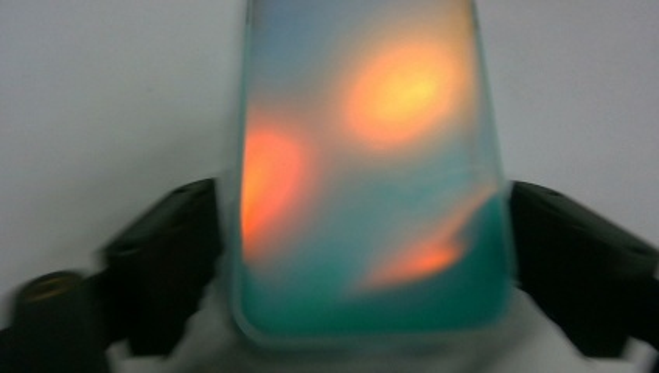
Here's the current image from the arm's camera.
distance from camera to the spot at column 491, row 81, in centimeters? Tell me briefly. 11.5 cm, roughly.
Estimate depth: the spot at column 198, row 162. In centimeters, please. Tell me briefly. Maybe 10.7 cm.
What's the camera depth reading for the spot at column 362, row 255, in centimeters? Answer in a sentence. Its depth is about 8.3 cm.
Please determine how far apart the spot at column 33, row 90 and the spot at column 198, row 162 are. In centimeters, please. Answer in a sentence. That's roughly 6.4 cm.
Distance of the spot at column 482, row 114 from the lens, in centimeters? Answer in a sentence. The spot at column 482, row 114 sits about 11.1 cm away.
